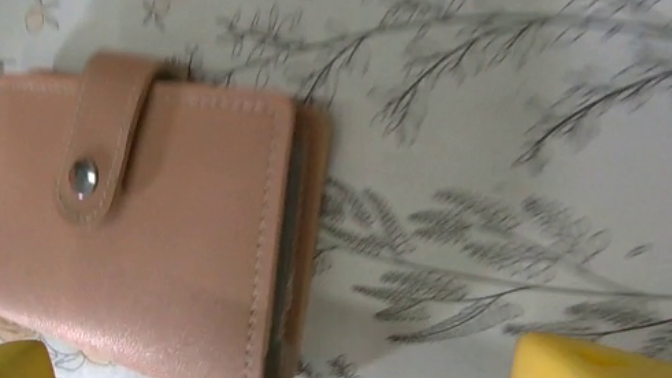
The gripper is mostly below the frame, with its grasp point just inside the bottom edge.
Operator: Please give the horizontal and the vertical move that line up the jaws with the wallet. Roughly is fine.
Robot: Needs 3 centimeters to the left and 1 centimeter up to point at the wallet.
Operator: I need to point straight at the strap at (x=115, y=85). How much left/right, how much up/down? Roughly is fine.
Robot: Correction is 4 centimeters to the left and 3 centimeters up.
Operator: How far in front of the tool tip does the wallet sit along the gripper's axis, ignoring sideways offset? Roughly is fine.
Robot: 5 centimeters forward.
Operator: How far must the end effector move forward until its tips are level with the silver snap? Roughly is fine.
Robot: Around 5 centimeters to go.
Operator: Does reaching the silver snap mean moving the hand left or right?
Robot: The answer is left.
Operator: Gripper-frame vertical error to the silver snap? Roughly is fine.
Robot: Estimate: 1 centimeter up.
